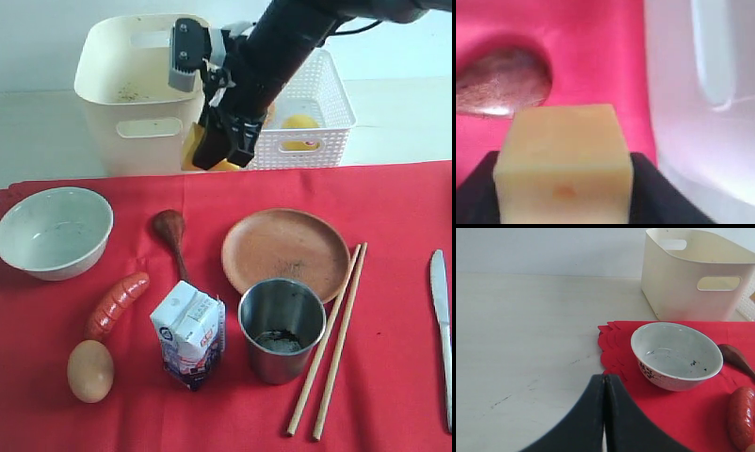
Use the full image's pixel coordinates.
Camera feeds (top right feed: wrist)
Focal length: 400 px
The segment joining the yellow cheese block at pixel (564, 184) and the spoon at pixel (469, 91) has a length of 135 millimetres.
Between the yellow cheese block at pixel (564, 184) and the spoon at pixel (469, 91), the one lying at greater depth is the spoon.
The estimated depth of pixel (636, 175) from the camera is 104 millimetres.
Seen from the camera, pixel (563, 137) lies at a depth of 106 millimetres.
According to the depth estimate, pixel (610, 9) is 230 millimetres from the camera.
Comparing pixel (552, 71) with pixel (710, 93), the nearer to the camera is pixel (710, 93).
